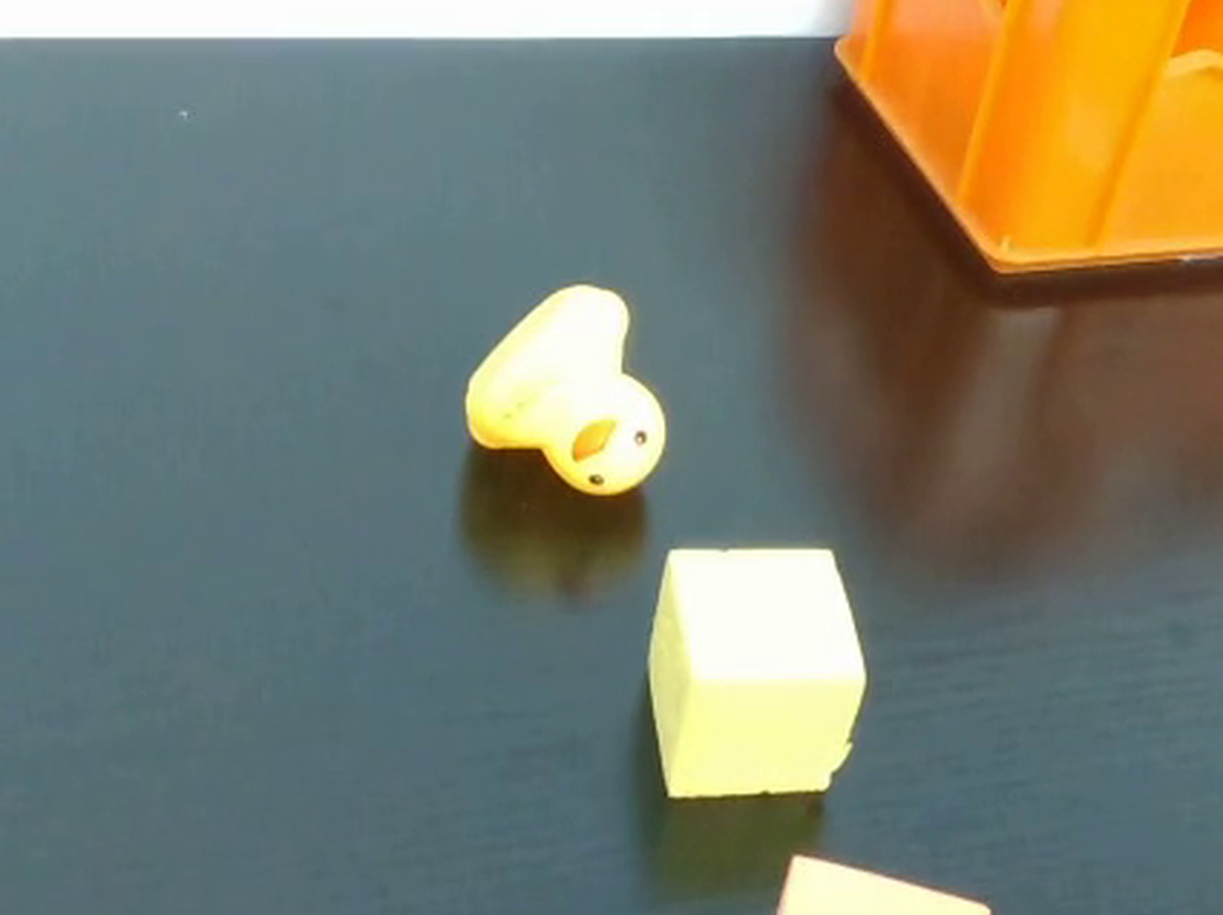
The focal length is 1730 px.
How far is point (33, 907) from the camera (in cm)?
31.9
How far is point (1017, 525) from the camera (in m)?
0.453
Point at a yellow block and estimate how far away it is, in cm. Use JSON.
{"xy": [755, 648], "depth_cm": 35.0}
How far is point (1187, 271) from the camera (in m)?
0.573
